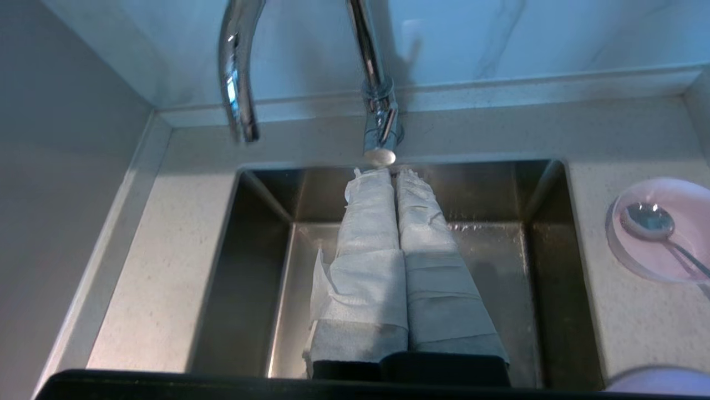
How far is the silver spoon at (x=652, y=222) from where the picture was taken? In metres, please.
approx. 0.419m

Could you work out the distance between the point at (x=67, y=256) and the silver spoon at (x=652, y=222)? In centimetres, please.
approx. 77.2cm

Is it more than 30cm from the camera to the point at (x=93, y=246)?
yes

